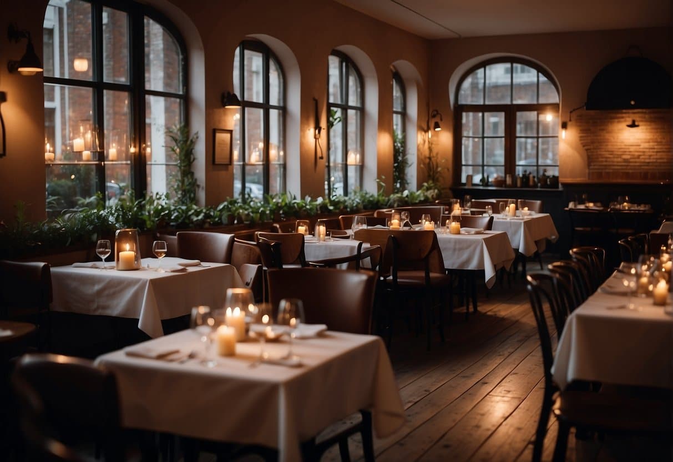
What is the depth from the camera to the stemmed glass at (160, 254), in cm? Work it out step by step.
Edges: (159, 240), (159, 271)
Physical size across the view ≈ 20.4 cm
Apparent size = 271 - 240 = 31 px
Focal length ≈ 780 px
Depth = focal length · physical size / apparent size = 780 · 20.4 / 31 = 513.3 cm
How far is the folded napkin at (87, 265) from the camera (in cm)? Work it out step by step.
Edges: (72, 265), (102, 265)
Physical size across the view ≈ 20.4 cm
Apparent size = 102 - 72 = 30 px
Depth = focal length · physical size / apparent size = 780 · 20.4 / 30 = 530.4 cm
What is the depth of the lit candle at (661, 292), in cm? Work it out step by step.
Edges: (660, 279), (660, 306)
Physical size across the view ≈ 11.8 cm
Apparent size = 306 - 279 = 27 px
Depth = focal length · physical size / apparent size = 780 · 11.8 / 27 = 340.9 cm
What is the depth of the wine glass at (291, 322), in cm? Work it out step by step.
Edges: (290, 298), (290, 342)
Physical size across the view ≈ 15.2 cm
Apparent size = 342 - 298 = 44 px
Depth = focal length · physical size / apparent size = 780 · 15.2 / 44 = 269.5 cm
